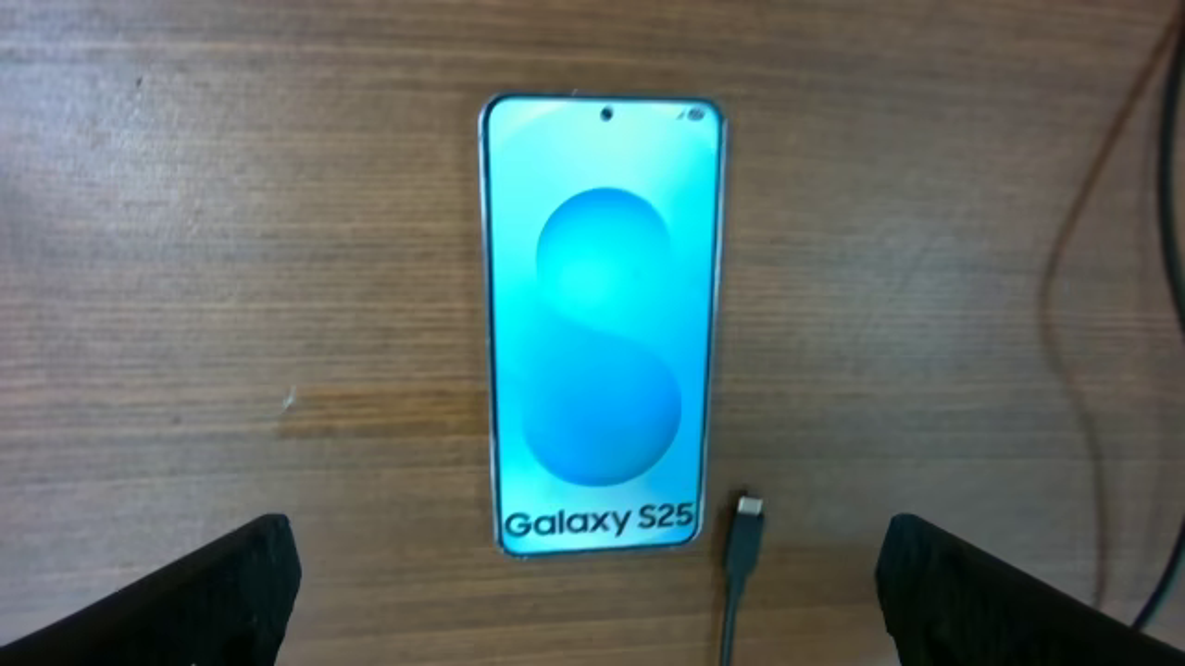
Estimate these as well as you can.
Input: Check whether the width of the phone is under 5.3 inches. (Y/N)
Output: Y
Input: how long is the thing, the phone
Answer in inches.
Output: 5.6
